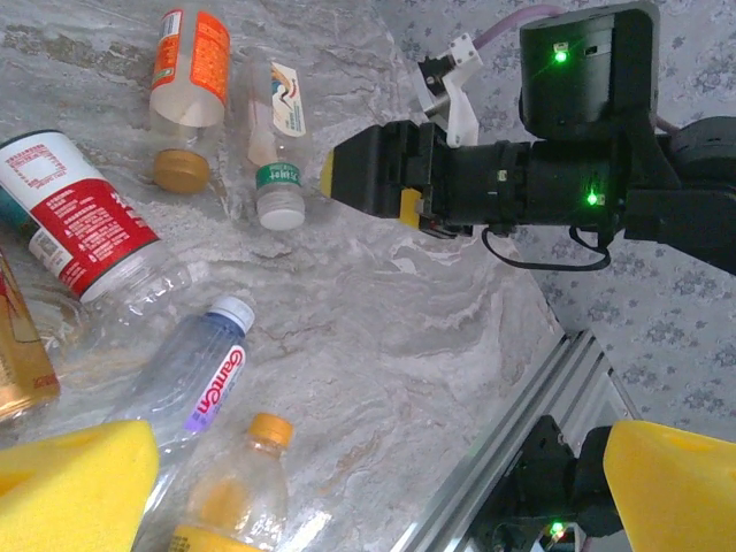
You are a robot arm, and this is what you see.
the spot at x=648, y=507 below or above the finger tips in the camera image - below
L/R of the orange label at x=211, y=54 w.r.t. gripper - left
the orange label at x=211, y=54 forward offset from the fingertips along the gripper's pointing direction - 34.3 cm
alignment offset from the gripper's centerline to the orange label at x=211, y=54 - left by 14.0 cm; up by 7.8 cm
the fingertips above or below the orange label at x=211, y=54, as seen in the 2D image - below
